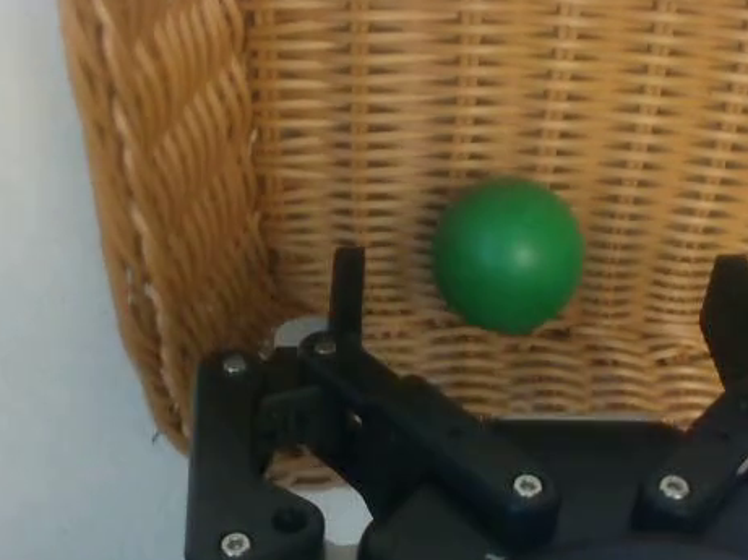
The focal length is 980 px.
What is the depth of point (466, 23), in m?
0.264
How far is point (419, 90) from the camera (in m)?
0.275
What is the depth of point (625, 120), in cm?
28.2
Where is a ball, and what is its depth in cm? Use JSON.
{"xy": [508, 255], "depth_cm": 27.1}
